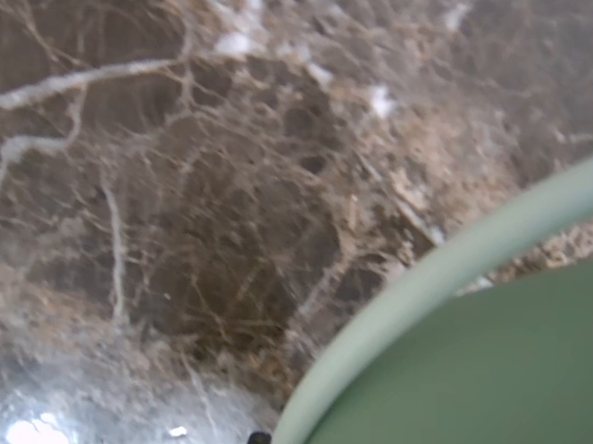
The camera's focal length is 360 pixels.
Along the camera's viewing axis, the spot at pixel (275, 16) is 100mm out.
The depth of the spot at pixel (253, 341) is 106mm.
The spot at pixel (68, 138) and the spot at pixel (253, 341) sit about 71mm from each other.
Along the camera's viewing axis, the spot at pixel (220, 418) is 105mm out.
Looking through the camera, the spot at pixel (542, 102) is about 125mm away.
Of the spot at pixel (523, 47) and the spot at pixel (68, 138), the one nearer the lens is the spot at pixel (68, 138).
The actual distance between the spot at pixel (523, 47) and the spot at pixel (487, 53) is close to 13mm.
